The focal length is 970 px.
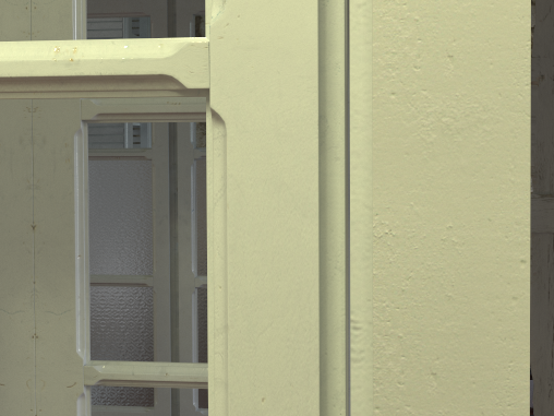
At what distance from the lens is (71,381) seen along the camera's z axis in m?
1.59

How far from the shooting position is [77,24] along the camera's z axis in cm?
156

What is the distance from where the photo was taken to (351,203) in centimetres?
68

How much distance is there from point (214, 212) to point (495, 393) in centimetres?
23

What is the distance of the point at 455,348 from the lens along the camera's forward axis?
64cm

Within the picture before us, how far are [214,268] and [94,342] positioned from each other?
8.39ft

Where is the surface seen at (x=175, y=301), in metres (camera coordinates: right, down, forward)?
(-0.33, 0.30, 3.14)

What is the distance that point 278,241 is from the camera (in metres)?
0.68

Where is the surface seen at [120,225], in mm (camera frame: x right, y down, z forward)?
(-510, 57, 3126)

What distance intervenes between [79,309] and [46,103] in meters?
0.34

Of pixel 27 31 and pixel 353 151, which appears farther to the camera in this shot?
pixel 27 31

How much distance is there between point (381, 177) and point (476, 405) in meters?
0.16

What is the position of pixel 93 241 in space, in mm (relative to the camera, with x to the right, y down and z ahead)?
(-601, 110, 3138)

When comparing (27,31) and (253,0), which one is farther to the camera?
(27,31)

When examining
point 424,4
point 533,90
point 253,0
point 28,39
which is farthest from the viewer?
point 533,90

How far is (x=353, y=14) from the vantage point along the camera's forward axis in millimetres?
668

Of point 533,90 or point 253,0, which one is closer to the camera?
point 253,0

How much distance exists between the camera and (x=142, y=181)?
122 inches

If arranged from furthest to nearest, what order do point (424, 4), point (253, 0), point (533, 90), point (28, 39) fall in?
1. point (533, 90)
2. point (28, 39)
3. point (253, 0)
4. point (424, 4)

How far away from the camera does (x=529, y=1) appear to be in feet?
2.03

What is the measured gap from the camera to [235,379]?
692 millimetres

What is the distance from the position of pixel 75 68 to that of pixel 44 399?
1.03 meters

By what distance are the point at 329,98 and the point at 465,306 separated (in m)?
0.18
